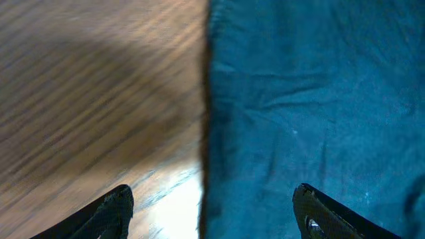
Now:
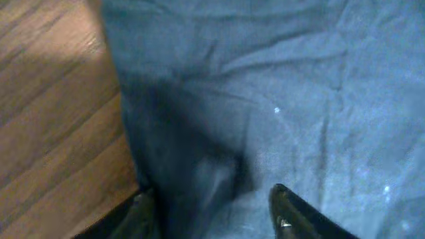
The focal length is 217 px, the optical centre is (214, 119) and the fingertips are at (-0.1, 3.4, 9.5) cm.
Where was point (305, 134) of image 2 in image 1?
[312, 149]
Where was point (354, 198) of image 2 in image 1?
[344, 197]
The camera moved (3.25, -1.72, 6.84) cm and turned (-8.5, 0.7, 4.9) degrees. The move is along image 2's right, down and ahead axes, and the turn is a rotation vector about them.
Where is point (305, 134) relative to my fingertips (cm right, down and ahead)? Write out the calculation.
Match in image 1: (312, 149)
Lens distortion: small
With the camera's turn undone = (312, 149) rotated by (8.5, -0.7, -4.9) degrees = (309, 108)
Disparity in y = 108 - 134 = -26 px
Pixels from centre = 108 - 119 = -11 px
Depth = (focal length × move down - pixels from centre × move ahead) / disparity = (217 × (-1.72) - (-11) × 6.84) / (-26) = (-373.24 - (-75.24)) / (-26) = -298 / (-26) = 11.5 cm
Right of the camera = (x - centre x) × depth / focal length = (305 - 214) × 11.5 / 217 = 4.8 cm
Down from the camera = (y - centre y) × depth / focal length = (134 - 119) × 11.5 / 217 = 0.8 cm
Offset = (right, down, depth) - fingertips = (4.8, 0.8, 11.5) - (-0.1, 3.4, 9.5) = (4.9, -2.6, 2.0) cm
Is that point where the fingertips would close? no
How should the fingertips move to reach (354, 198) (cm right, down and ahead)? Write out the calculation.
Match in image 1: (344, 197)
Lens distortion: small
With the camera's turn undone = (344, 197) rotated by (8.5, -0.7, -4.9) degrees = (340, 151)
Disparity in y = 151 - 198 = -47 px
Pixels from centre = 151 - 119 = 32 px
Depth = (focal length × move down - pixels from centre × move ahead) / disparity = (217 × (-1.72) - 32 × 6.84) / (-47) = (-373.24 - 218.88) / (-47) = -592.12 / (-47) = 12.6 cm
Right of the camera ≈ 8.3 cm
Down from the camera ≈ 4.6 cm
Offset = (right, down, depth) - fingertips = (8.3, 4.6, 12.6) - (-0.1, 3.4, 9.5) = (8.4, 1.2, 3.1) cm
Is that point where the fingertips would close? no
